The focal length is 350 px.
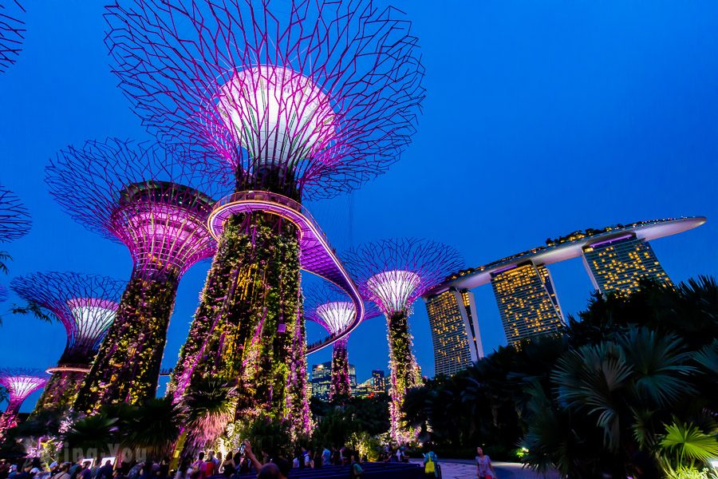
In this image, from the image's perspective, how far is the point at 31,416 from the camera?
77.9 feet

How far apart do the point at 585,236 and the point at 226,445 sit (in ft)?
202

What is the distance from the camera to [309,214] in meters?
18.5

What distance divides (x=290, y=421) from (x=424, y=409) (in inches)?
466

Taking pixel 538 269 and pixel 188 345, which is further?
pixel 538 269

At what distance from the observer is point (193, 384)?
11961mm

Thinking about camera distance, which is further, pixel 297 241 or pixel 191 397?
pixel 297 241

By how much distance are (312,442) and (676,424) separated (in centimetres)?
1172

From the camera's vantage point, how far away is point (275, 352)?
1484cm

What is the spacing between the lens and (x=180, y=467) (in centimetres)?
729

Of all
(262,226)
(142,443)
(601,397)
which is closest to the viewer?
(601,397)

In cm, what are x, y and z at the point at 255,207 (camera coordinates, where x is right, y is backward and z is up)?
(-485, -1641, 148)

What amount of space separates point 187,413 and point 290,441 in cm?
367

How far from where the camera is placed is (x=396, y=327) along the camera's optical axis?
29641 mm

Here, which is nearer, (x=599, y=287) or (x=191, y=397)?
(x=191, y=397)

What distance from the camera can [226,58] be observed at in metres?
13.2

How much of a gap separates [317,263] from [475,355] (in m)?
52.0

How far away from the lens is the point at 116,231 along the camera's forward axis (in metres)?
22.7

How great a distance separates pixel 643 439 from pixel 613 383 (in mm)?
883

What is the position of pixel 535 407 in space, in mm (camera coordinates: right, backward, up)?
(3740, -7391, -3555)

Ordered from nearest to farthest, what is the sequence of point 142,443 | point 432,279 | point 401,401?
point 142,443 → point 401,401 → point 432,279

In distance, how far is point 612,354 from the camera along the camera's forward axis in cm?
629

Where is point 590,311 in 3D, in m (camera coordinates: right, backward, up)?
(11.06, -16.66, -3.44)
